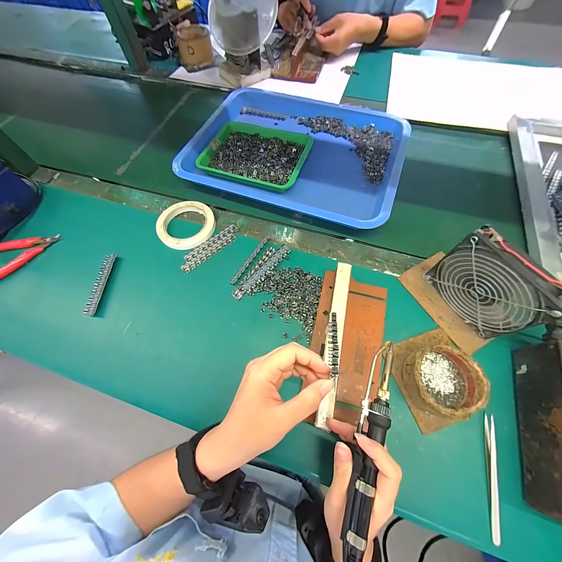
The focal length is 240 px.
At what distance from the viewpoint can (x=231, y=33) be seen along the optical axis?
0.60 metres

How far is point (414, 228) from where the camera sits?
45.6cm

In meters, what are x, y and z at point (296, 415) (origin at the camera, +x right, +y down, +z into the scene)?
(0.013, 0.113, 0.200)

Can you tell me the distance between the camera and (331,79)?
670 millimetres

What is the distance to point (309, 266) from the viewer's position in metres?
0.40

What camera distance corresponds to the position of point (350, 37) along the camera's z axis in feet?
2.21

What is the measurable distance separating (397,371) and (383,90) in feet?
2.33

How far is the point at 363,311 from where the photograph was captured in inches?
14.26

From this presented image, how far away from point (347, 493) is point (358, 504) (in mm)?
12

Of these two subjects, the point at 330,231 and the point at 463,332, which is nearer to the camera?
the point at 463,332

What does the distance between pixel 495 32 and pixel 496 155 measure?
86.9 cm

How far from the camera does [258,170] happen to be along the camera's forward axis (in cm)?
49.3

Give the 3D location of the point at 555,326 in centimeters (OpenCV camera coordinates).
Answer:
(34.4, 5.7, 29.6)

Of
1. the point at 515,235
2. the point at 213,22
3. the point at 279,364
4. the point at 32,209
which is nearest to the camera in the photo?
the point at 279,364

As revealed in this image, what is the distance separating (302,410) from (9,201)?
647 mm

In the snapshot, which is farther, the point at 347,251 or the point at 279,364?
the point at 347,251

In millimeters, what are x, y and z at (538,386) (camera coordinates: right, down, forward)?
(309, 127, 285)

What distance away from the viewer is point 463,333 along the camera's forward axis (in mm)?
348

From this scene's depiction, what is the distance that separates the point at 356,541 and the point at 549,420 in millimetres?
249

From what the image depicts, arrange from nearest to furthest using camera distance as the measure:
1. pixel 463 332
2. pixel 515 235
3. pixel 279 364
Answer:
pixel 279 364 → pixel 463 332 → pixel 515 235

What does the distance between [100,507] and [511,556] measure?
43.0cm

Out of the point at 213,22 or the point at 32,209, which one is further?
the point at 213,22

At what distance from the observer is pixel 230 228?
17.38 inches
